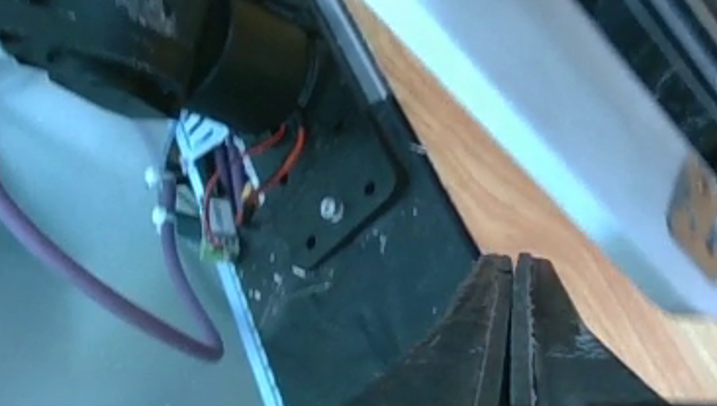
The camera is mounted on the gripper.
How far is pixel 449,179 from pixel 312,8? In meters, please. 0.129 meters
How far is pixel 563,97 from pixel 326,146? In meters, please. 0.328 meters
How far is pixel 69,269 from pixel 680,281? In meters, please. 0.253 meters
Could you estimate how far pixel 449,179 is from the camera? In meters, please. 0.371 meters
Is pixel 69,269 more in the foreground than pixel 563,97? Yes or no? no
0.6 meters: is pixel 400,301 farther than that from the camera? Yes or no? no
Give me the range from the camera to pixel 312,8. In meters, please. 0.439 meters
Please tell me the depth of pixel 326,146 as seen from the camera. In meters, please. 0.411 meters
